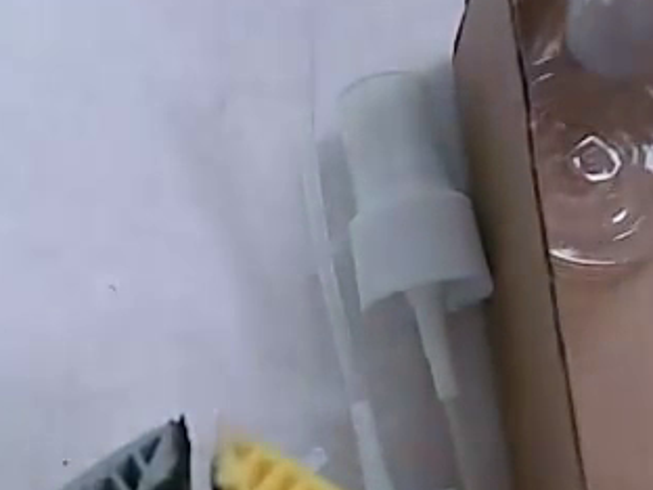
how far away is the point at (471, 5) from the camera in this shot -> The depth is 173 millimetres.
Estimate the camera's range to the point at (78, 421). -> Roughly 167 millimetres from the viewpoint.
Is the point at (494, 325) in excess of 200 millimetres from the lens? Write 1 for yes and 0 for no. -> 0
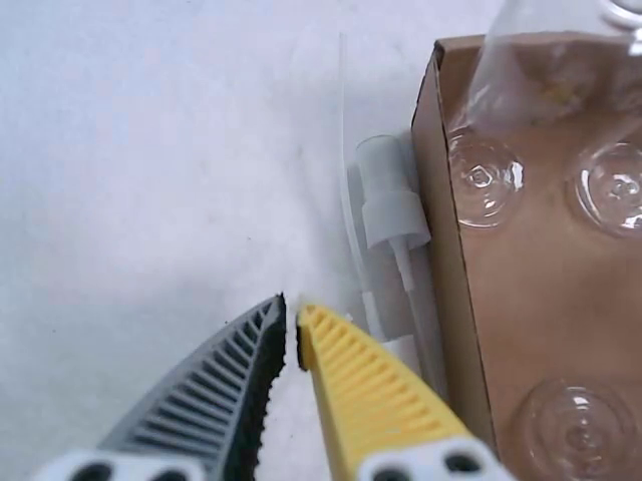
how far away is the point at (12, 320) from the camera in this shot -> The depth is 171 millimetres.
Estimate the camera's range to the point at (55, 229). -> Roughly 181 millimetres from the viewpoint.
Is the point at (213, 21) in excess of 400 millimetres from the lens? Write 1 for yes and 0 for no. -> 0
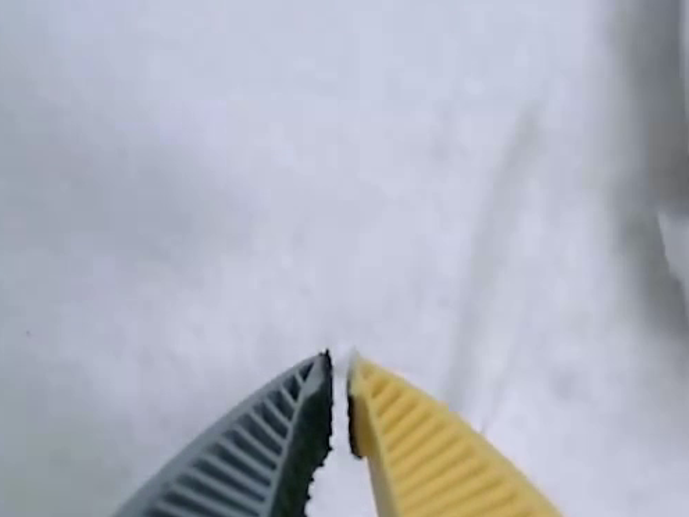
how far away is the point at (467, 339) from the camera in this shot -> The depth is 176 millimetres.
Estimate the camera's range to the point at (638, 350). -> Roughly 173 millimetres from the viewpoint.
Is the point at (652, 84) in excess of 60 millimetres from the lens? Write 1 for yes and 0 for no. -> 1
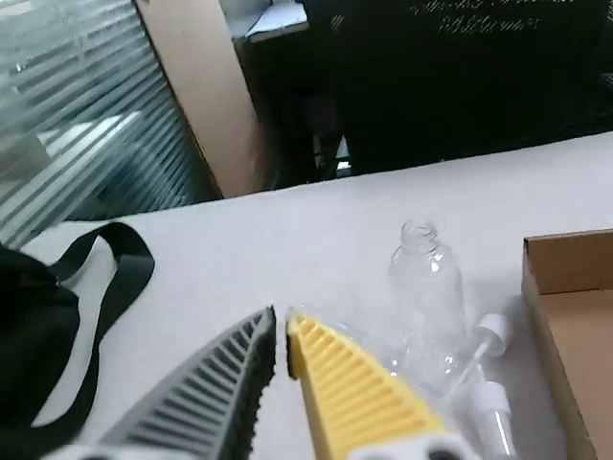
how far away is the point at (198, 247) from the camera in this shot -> The depth is 437 millimetres.
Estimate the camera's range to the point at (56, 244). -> Roughly 541 millimetres from the viewpoint.
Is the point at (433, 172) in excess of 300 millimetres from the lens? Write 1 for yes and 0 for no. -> 1
